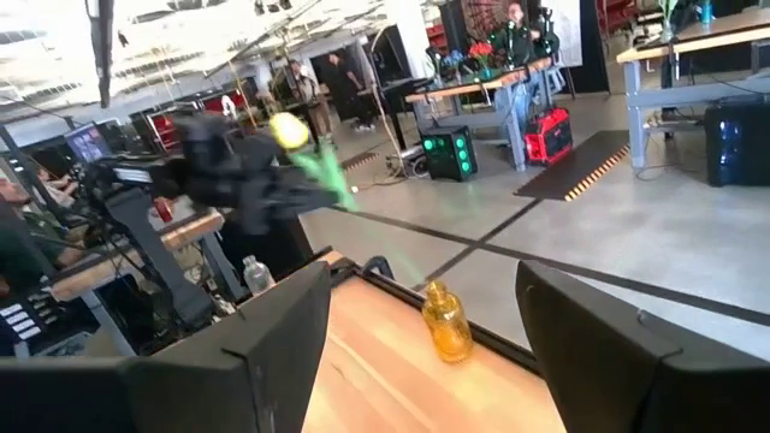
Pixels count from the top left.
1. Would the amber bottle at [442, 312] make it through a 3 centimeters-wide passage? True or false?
false
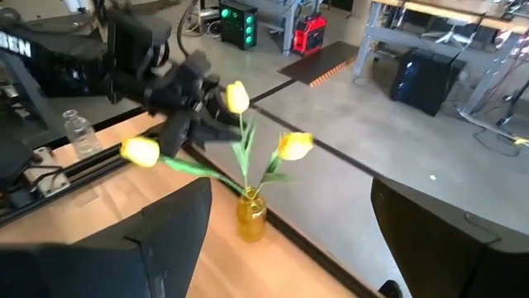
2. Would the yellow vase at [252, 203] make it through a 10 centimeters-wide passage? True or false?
true
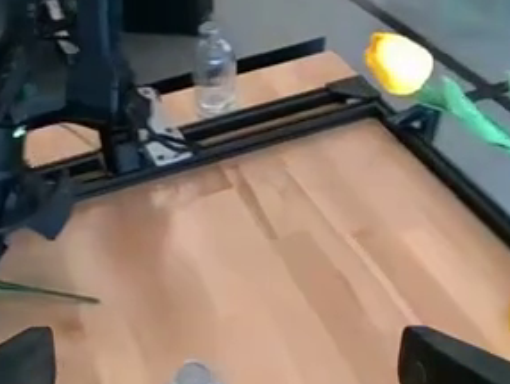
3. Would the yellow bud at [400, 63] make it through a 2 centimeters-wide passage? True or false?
false
